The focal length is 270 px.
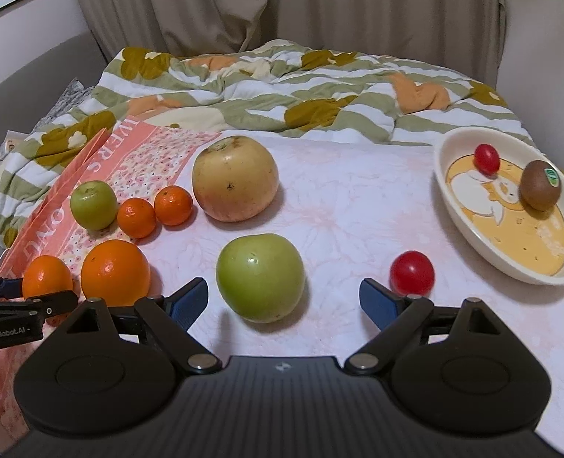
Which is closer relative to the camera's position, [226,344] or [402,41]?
[226,344]

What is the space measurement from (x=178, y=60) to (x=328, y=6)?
0.732 metres

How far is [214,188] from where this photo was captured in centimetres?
20.0

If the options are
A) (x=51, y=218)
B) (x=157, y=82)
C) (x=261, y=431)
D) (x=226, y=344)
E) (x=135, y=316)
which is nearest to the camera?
(x=261, y=431)

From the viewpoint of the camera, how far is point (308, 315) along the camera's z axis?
177 mm

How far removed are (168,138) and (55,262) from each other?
24.5 centimetres

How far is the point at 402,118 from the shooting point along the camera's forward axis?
25.63 inches

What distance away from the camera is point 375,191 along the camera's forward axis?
23.8cm

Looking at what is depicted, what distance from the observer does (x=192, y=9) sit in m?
0.923

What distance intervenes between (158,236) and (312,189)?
14.8 cm

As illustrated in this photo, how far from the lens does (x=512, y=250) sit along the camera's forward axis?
0.576ft

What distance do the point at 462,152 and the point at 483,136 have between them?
3.9 cm

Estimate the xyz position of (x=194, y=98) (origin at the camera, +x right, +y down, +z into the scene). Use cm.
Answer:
(-28.4, -41.8, 78.6)

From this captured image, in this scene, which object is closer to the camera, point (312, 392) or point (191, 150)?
point (312, 392)

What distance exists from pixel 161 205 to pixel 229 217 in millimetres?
64

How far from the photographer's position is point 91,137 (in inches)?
29.26

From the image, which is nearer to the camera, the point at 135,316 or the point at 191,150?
the point at 135,316

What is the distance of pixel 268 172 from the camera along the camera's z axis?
0.691 feet

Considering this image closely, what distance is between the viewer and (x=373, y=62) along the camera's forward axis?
0.868m

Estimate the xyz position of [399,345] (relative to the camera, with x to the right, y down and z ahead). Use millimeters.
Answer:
(31, 32, 64)

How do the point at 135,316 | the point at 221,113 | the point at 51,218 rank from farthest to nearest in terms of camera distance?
the point at 221,113
the point at 51,218
the point at 135,316

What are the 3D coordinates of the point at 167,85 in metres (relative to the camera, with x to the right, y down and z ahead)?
(-0.403, -0.497, 0.810)

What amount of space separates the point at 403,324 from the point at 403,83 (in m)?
0.834
